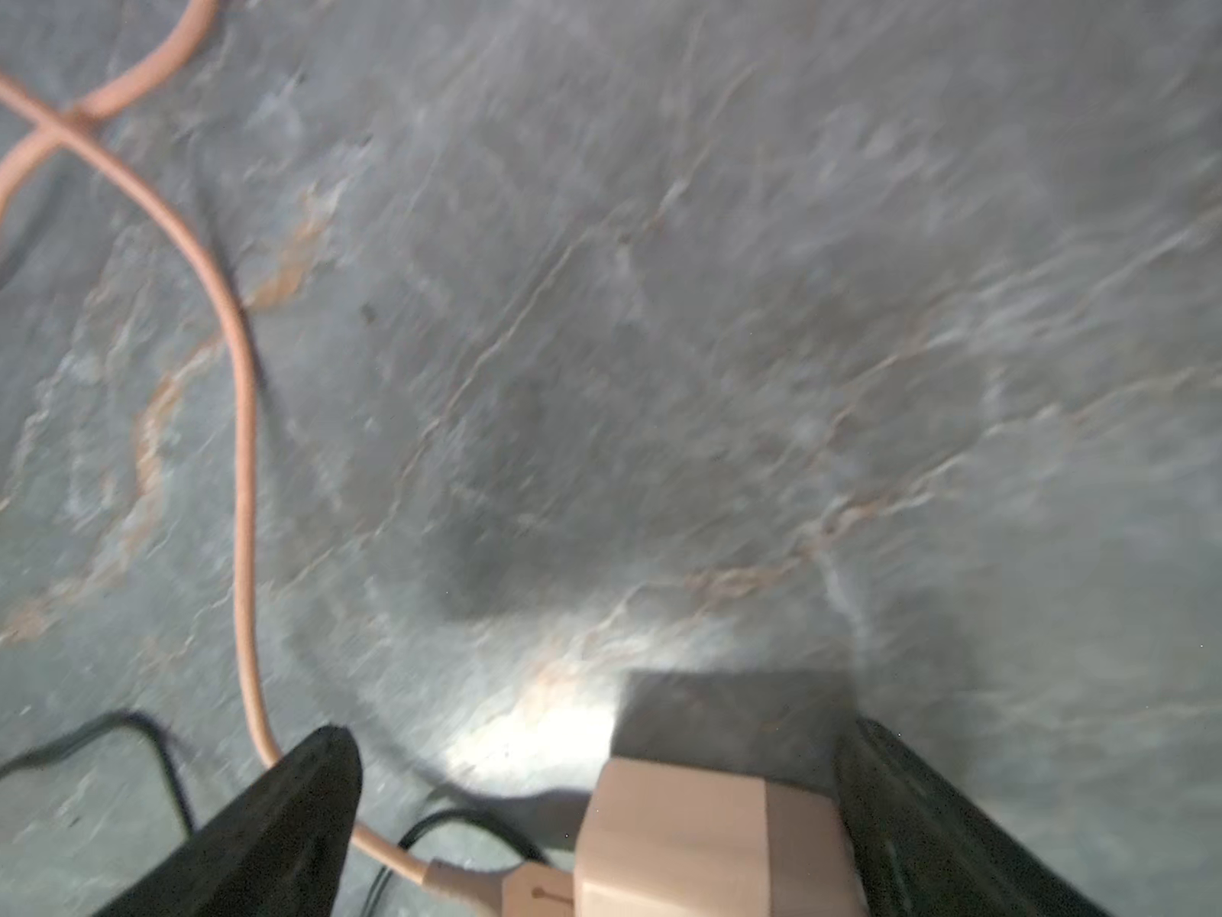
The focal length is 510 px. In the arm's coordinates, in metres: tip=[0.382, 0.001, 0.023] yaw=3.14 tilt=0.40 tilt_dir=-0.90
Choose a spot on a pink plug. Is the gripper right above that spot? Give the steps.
Pink plug: at (703, 841)
Spot straight below the gripper: (605, 701)
Gap right in the image ≈ 0.022 m
Gap up in the image ≈ -0.011 m
Image right, in the arm's axes = (cos(yaw), sin(yaw)) = (cos(3.14), sin(3.14)) = (-1.000, 0.002)
Image up, in the arm's axes = (-sin(yaw), cos(yaw)) = (-0.002, -1.000)
Move = gap right × image right + gap up × image up = 0.022 × (-1.000, 0.002) + (-0.011) × (-0.002, -1.000) = (-0.022, 0.011) m
New position = tip + move = (0.382, 0.001) + (-0.022, 0.011) = (0.360, 0.012) m
Length of the move = √((-0.022)² + 0.011²) = 0.025 m
Lined up (within 0.02 m)? 0.025 ≥ 0.02, so no
